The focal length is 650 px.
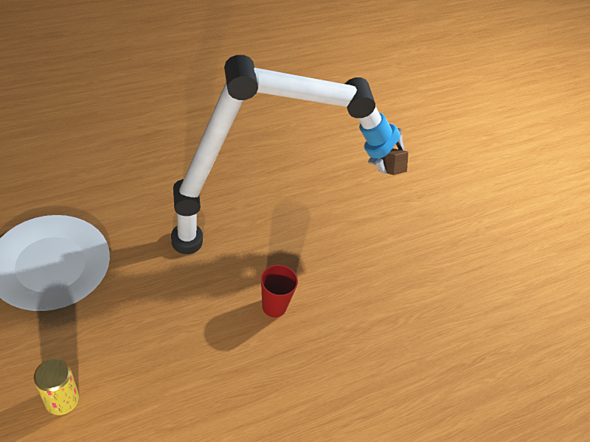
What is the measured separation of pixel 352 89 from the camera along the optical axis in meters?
1.306

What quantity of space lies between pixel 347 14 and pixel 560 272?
116.1 centimetres

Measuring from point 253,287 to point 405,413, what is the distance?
1.456ft

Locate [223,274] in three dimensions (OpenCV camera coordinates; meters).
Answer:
(-0.170, 0.127, 1.541)

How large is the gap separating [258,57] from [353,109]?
0.836 metres

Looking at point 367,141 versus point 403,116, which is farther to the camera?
point 403,116

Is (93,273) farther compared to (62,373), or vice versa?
(93,273)

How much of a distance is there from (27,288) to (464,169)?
1.197 meters

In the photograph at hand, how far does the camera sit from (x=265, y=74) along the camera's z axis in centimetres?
121.2

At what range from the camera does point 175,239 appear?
5.066 feet

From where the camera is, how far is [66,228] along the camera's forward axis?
155.4cm

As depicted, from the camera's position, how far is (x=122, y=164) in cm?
171.6

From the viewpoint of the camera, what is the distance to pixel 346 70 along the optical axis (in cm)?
208.2

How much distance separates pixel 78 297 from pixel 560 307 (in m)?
1.145

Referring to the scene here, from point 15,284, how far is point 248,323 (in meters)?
0.524

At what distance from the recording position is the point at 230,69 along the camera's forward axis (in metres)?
1.191

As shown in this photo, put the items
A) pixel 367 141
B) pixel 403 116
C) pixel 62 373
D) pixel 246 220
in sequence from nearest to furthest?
pixel 62 373 → pixel 367 141 → pixel 246 220 → pixel 403 116

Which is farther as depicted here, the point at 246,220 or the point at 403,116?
the point at 403,116

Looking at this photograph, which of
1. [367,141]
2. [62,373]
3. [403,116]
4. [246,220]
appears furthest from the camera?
[403,116]

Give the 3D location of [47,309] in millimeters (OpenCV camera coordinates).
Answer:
(-536, 191, 1409)

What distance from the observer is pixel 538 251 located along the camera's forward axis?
1707mm

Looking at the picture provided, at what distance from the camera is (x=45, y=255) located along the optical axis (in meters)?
1.509

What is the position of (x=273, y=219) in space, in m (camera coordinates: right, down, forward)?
(-0.056, -0.005, 1.665)
